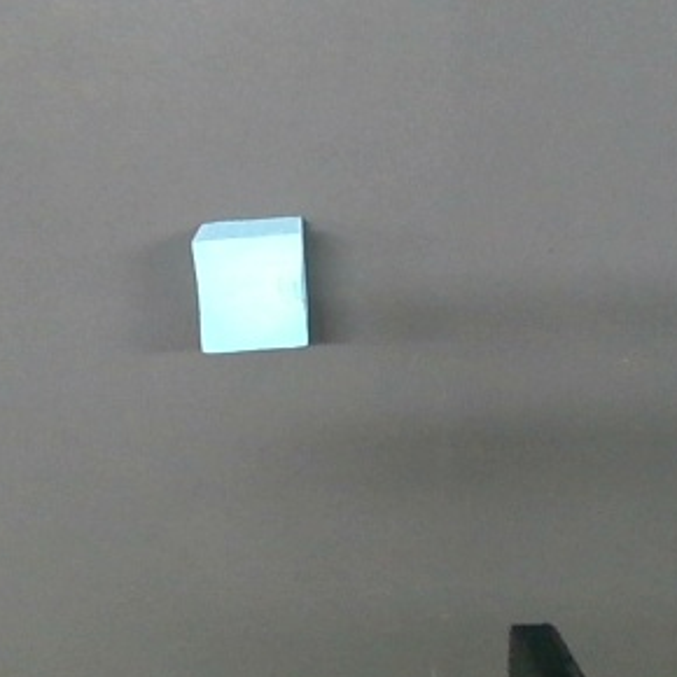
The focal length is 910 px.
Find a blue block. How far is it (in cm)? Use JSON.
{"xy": [248, 262], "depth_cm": 47.8}
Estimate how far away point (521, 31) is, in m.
0.494
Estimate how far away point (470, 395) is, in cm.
55.5
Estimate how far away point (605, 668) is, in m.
0.609
